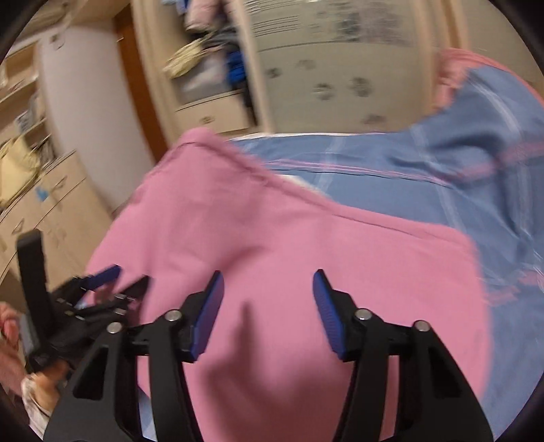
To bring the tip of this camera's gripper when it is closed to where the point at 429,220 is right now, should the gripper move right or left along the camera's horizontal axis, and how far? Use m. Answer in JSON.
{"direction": "right", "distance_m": 0.310}

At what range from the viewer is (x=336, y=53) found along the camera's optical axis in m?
0.62

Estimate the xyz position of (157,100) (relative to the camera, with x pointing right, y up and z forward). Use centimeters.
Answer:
(-63.4, 69.6, 91.6)

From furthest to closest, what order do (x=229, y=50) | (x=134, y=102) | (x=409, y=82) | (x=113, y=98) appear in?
(x=134, y=102)
(x=113, y=98)
(x=229, y=50)
(x=409, y=82)

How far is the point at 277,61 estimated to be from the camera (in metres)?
0.71

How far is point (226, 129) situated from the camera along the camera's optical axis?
1.07 m

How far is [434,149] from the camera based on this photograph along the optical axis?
441 mm

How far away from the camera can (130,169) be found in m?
1.70

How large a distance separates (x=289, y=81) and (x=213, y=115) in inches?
18.64

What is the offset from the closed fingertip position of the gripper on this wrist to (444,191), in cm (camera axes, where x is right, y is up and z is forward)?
(42.5, 11.3, 24.4)

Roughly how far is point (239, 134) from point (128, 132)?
54.90 inches

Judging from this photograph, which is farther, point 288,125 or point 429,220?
point 288,125

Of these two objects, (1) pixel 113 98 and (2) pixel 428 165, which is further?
(1) pixel 113 98

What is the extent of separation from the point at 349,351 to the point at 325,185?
434 mm

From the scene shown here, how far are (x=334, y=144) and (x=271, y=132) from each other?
422mm

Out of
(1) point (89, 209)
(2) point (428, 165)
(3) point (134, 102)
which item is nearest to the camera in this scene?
(2) point (428, 165)

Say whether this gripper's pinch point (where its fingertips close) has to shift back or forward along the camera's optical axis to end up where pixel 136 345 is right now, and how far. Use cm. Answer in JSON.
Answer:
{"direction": "back", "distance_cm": 6.8}

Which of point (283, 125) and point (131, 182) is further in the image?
point (131, 182)

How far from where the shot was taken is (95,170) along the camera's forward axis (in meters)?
1.33

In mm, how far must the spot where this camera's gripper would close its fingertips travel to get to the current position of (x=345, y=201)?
333

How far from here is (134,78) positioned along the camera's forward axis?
1.31 meters

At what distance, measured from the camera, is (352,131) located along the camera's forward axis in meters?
0.84

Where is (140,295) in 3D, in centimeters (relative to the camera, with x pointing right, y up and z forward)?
(-13.1, -7.4, 17.4)

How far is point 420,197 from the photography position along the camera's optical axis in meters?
0.38

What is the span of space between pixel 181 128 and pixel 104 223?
2.810 feet

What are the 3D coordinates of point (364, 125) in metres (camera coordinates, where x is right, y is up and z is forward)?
(0.429, 0.441, 0.806)

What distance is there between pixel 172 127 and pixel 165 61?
1.483ft
